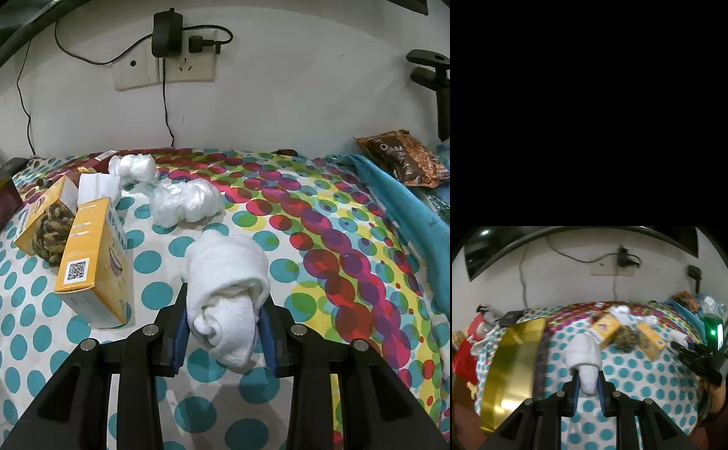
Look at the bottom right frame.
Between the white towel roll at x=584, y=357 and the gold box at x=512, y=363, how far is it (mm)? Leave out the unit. 252
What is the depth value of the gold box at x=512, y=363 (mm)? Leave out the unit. 243
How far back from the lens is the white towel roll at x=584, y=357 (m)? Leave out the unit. 0.111
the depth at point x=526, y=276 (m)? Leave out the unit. 0.310
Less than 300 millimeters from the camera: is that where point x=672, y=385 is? yes
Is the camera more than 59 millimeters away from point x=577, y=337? yes
